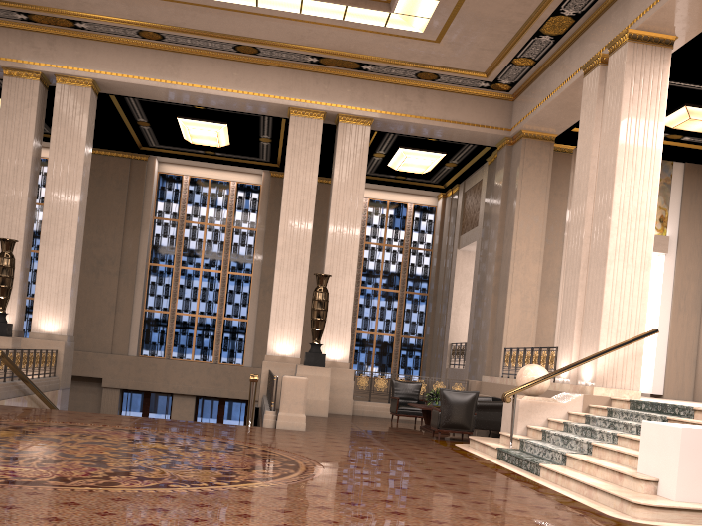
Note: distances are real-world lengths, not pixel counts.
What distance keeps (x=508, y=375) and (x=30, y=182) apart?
1050 cm

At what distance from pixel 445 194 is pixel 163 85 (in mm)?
10097

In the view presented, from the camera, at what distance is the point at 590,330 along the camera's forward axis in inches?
512

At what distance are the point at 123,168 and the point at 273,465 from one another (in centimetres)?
1805

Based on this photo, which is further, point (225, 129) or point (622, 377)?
point (225, 129)

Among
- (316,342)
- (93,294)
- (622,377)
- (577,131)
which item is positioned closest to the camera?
(622,377)

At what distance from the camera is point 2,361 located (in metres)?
13.2

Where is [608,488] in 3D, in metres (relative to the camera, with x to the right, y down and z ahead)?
(2.42, 2.12, 7.97)

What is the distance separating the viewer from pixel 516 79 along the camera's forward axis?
1839cm

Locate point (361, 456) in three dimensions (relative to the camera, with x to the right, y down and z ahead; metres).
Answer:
(0.13, 2.30, 10.28)

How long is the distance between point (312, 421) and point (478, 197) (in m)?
9.39

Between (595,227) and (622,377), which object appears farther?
(595,227)

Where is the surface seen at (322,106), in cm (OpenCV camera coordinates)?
(-59, -326, 1893)

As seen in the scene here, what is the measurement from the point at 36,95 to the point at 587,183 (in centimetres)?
1127

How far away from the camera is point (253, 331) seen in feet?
82.6

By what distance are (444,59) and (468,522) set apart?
43.0 feet

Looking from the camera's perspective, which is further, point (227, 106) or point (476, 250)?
point (476, 250)

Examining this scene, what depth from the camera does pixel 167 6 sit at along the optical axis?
55.3ft

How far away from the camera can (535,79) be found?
17.9m

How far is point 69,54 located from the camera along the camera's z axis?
18.5 metres

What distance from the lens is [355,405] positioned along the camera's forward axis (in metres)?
18.4

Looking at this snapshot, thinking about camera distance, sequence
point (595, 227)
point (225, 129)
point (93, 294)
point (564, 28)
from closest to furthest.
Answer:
1. point (595, 227)
2. point (564, 28)
3. point (225, 129)
4. point (93, 294)

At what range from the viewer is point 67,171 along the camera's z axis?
18.4m
